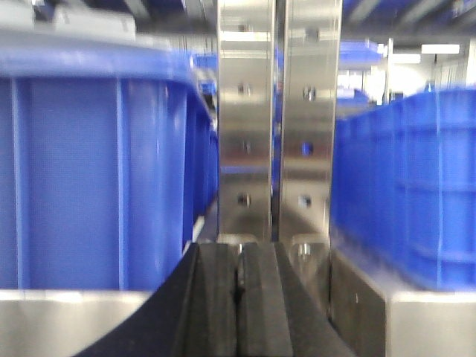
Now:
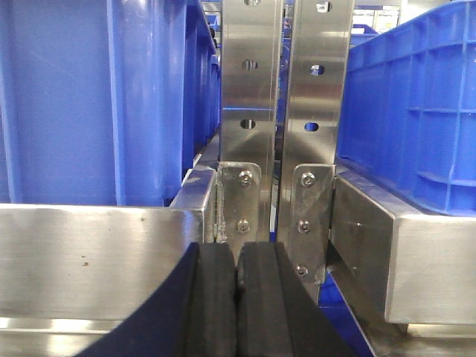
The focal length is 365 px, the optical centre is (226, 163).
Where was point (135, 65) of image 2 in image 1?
[142, 154]
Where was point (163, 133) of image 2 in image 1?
[165, 214]
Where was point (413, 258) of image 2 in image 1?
[409, 338]
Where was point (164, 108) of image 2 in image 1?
[167, 191]
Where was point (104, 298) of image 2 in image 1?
out of view
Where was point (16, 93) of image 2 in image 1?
[29, 180]
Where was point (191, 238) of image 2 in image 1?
hidden
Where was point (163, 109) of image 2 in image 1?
[166, 191]
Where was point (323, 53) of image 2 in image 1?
[313, 134]
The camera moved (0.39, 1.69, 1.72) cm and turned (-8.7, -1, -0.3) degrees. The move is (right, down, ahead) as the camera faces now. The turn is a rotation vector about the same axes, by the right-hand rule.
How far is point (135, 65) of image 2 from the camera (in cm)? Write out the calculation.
In image 1: (142, 154)
Lens distortion: small
Without the rotation = (142, 154) rotated by (8.7, 1, 0.3) degrees = (148, 98)
Disparity in y = 98 - 65 = 33 px
Pixels from centre = 98 - 163 = -65 px
Depth = (focal length * move down - pixels from centre * move ahead) / disparity = (365 * 1.69 - (-65) * 1.72) / 33 = (616.85 - (-111.8)) / 33 = 728.65 / 33 = 22.1 cm
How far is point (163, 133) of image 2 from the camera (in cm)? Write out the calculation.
In image 1: (165, 214)
Lens distortion: small
Without the rotation = (165, 214) rotated by (8.7, 1, 0.3) degrees = (172, 158)
Disparity in y = 158 - 133 = 25 px
Pixels from centre = 158 - 163 = -5 px
Depth = (focal length * move down - pixels from centre * move ahead) / disparity = (365 * 1.69 - (-5) * 1.72) / 25 = (616.85 - (-8.6)) / 25 = 625.45 / 25 = 25.0 cm
